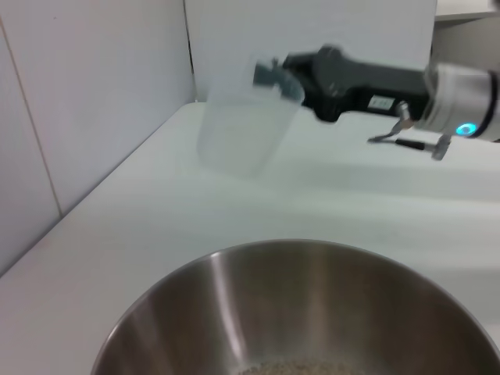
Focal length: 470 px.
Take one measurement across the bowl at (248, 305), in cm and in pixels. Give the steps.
Physical size ≈ 20.1 cm
Opposite edges: (130, 307), (462, 307)
Apparent size = 462 − 130 = 332 px
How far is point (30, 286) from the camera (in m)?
0.45
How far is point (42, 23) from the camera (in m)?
0.49
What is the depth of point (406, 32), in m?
0.71
